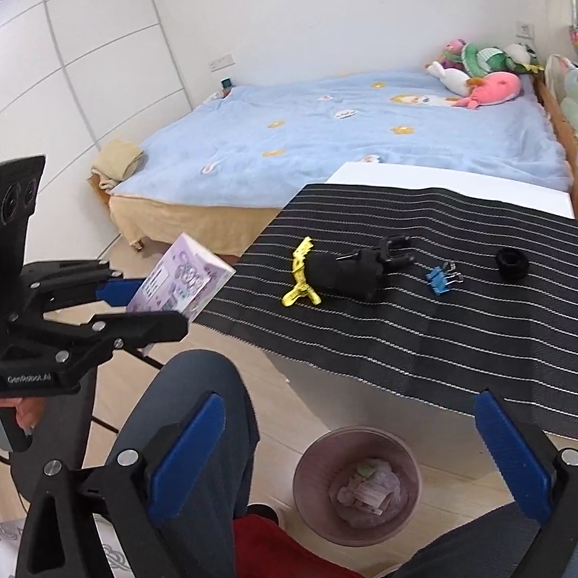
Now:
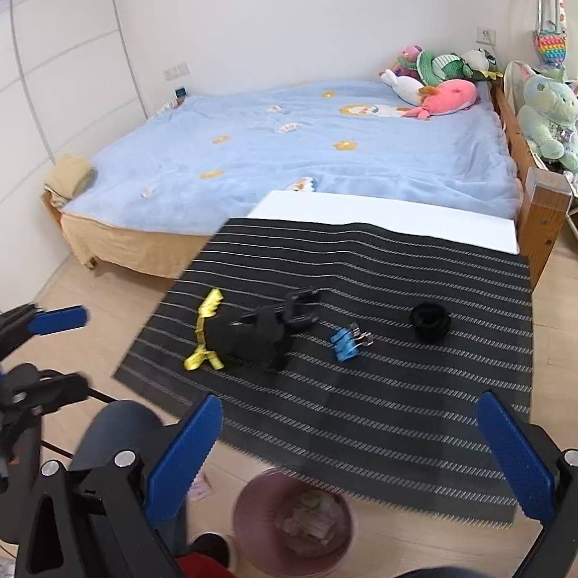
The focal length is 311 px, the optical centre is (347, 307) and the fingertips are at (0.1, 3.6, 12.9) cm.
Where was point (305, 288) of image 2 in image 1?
[396, 236]
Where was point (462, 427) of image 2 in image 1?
[548, 352]
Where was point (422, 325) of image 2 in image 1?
[506, 265]
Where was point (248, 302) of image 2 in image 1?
[340, 249]
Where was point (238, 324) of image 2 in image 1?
[341, 260]
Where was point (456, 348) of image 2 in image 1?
[534, 287]
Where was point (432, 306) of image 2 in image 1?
[513, 251]
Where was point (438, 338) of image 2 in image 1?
[520, 277]
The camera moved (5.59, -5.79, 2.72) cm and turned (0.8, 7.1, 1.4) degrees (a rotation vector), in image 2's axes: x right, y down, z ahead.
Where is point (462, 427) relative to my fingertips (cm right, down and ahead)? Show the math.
In image 1: (548, 352)
Lens distortion: too large to triangulate
Estimated depth: about 22.3 cm
Right of the camera: about 9.3 cm
Down from the camera: about 9.6 cm
Offset = (right, down, depth) - fingertips = (9.3, 9.6, 22.3) - (0.1, 3.6, 12.9) = (9.2, 6.0, 9.4) cm
If I closed now, would that point be between the fingertips? no
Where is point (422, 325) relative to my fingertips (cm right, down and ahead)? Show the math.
In image 1: (506, 265)
Lens distortion: too large to triangulate
Estimated depth: about 26.9 cm
Right of the camera = (x - centre x) * depth / focal length = (422 - 347) * 26.9 / 311 = 6.5 cm
Down from the camera = (y - centre y) * depth / focal length = (325 - 307) * 26.9 / 311 = 1.6 cm
Offset = (right, down, depth) - fingertips = (6.5, 1.6, 26.9) - (0.1, 3.6, 12.9) = (6.4, -2.0, 14.0) cm
If I closed now, would that point be between the fingertips? no
